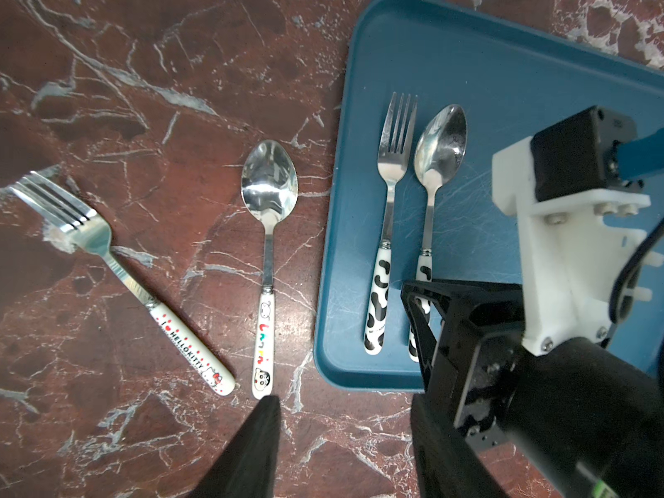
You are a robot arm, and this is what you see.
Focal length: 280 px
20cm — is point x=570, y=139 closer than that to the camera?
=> yes
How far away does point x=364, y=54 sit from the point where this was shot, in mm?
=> ~187mm
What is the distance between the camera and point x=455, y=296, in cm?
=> ~13.5cm
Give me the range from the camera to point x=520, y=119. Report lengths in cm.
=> ~21.0cm
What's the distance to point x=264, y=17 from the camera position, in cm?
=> ~17.9cm
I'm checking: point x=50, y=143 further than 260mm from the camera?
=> no
